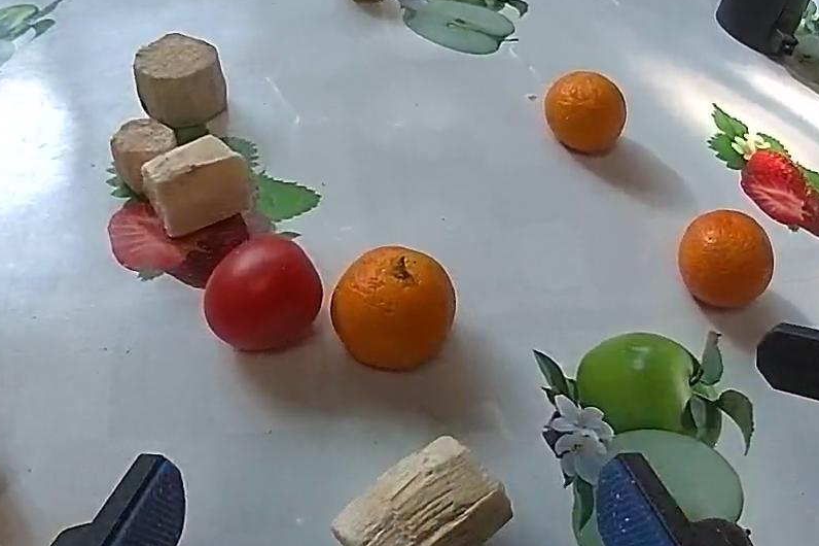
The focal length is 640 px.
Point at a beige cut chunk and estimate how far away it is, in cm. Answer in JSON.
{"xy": [433, 506], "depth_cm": 13.7}
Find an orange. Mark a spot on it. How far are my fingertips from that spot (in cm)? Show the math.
Where the fingertips would meet: at (386, 457), depth ≈ 13.1 cm
Orange: at (394, 297), depth ≈ 16.8 cm
Ahead = object depth - fingertip depth = 16.8 - 13.1 = 3.7 cm
Right of the fingertips ≈ 0.2 cm
Down from the fingertips ≈ -3.3 cm
Total distance = √(ahead² + right² + down²) = √(3.7² + 0.2² + (-3.3)²) = 5.0 cm
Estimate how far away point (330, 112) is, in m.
0.256
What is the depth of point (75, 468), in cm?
15.6
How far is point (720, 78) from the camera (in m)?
0.319
